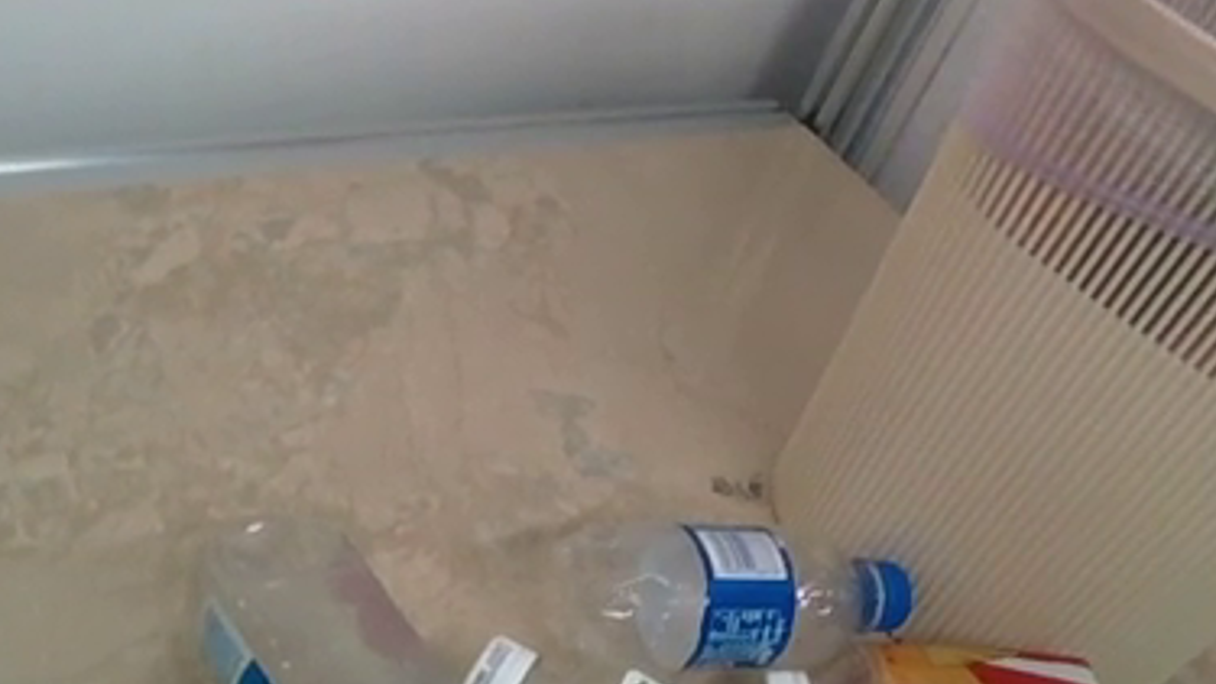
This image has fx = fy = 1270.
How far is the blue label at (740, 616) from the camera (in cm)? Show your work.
Real size ≈ 5.2 cm
Opposite edges: (740, 530), (740, 666)
Size in the image = 666 − 530 = 136 px
Depth = focal length × real size ÷ size in the image = 1270 × 5.2 ÷ 136 = 48.6 cm
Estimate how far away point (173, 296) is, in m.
0.565
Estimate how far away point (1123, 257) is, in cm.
44.6
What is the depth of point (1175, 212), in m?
0.426
